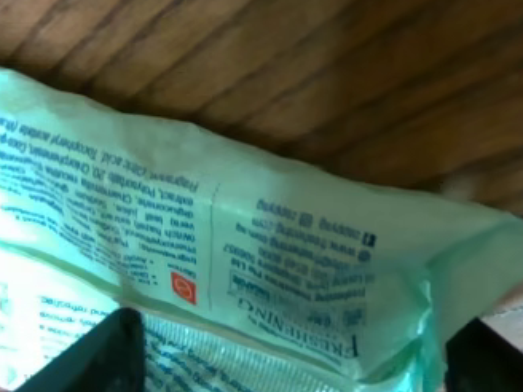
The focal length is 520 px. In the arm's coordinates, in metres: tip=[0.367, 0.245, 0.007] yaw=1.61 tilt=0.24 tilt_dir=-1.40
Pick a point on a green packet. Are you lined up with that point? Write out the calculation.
Green packet: pixel (56, 209)
Spot straight below the gripper: (308, 338)
Gap right in the picture ≈ -0.046 m
Gap up in the picture ≈ 0.022 m
Picture right, in the arm's axes = (cos(yaw), sin(yaw)) = (cos(1.61), sin(1.61)) = (-0.039, 0.999)
Picture up, in the arm's axes = (-sin(yaw), cos(yaw)) = (-0.999, -0.039)
Move = gap right * picture right + gap up * picture up = -0.046 * (-0.039, 0.999) + 0.022 * (-0.999, -0.039) = (-0.020, -0.047) m
Goal = tip + move = (0.367, 0.245) + (-0.020, -0.047) = (0.347, 0.198) m
Distance to move = sqrt((-0.020)^2 + (-0.047)^2) = 0.051 m
Lined up (within 0.02 m)? 0.051 >= 0.02, so no
